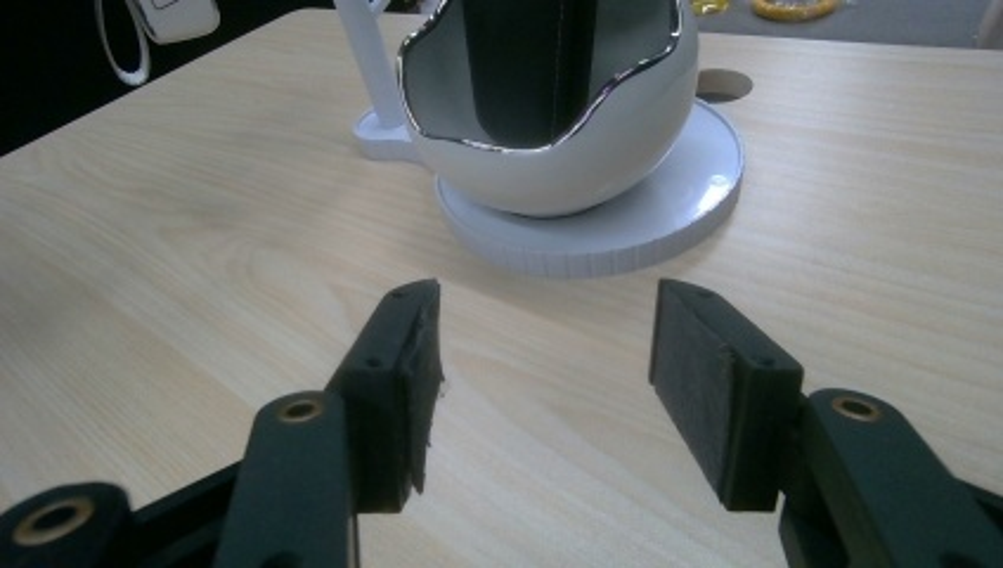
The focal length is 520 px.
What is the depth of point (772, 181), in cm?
26.4
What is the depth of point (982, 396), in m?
0.17
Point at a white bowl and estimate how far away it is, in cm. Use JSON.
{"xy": [547, 171], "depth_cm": 20.2}
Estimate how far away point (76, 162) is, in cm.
44.1
